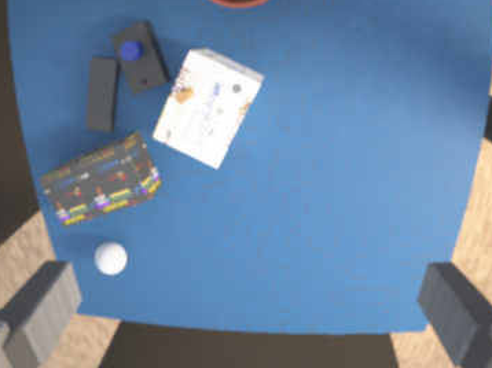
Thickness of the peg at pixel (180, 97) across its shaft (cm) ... 1.0
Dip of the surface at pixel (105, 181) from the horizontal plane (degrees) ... 0
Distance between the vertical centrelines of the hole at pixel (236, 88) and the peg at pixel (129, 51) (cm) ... 10.9
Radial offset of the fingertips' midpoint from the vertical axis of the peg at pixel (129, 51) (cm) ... 14.7
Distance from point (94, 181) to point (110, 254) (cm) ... 9.9
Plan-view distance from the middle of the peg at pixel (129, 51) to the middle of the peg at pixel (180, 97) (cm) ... 7.5
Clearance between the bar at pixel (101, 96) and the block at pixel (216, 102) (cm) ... 6.6
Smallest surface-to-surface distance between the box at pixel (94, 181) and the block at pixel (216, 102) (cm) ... 4.1
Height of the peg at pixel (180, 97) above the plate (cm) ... 2.5
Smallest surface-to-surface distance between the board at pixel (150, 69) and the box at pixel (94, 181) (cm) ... 4.0
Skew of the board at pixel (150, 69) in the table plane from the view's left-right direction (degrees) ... 72
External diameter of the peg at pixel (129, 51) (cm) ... 1.9
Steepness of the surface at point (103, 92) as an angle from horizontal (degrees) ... 0
